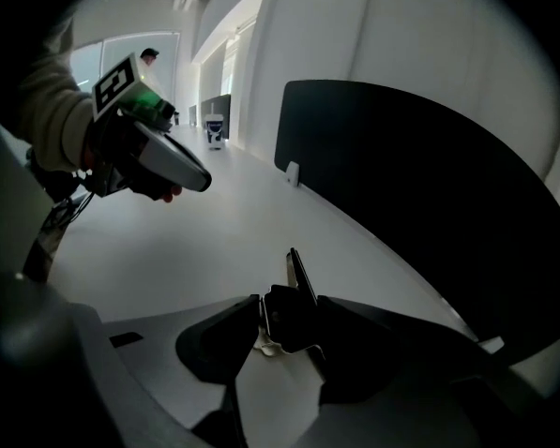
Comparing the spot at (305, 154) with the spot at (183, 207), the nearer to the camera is the spot at (183, 207).
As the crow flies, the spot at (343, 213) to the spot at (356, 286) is 17.8 centimetres.
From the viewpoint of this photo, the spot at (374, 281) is 18.8 centimetres away.
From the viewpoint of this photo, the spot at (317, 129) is 26.7 centimetres away.
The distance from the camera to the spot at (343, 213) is 31.0 centimetres.
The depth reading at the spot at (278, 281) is 17.9 centimetres.
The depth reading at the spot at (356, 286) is 18.2 centimetres.
